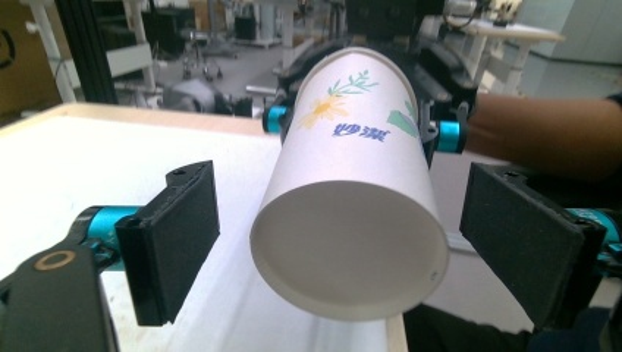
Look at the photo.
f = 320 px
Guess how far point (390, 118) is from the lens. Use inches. 4.3 in, roughly.
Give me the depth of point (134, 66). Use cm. Maybe 221.0 cm.
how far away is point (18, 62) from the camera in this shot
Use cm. 186.3 cm or so.
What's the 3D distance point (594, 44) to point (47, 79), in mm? Roughly 5845 mm.
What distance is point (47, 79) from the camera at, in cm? It's roughly 202.4 cm from the lens.
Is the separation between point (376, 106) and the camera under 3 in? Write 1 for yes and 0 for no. 0
